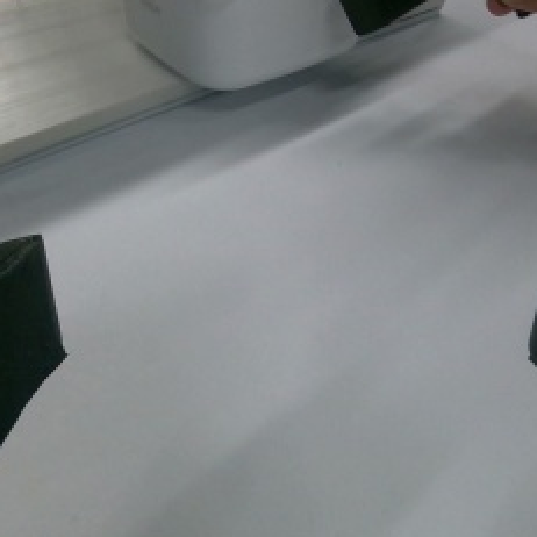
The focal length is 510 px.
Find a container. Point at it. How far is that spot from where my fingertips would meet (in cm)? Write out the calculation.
Where the fingertips would meet: at (305, 278), depth ~ 11.2 cm
Container: at (233, 36), depth ~ 24.3 cm
Forward = object depth - fingertip depth = 24.3 - 11.2 = 13.1 cm
Right of the fingertips ~ -2.3 cm
Down from the fingertips ~ -11.5 cm
Total distance = sqrt(forward**2 + right**2 + down**2) = sqrt(13.1**2 + (-2.3)**2 + (-11.5)**2) = 17.6 cm
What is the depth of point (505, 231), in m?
0.228
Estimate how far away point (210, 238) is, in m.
0.214
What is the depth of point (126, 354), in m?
0.175
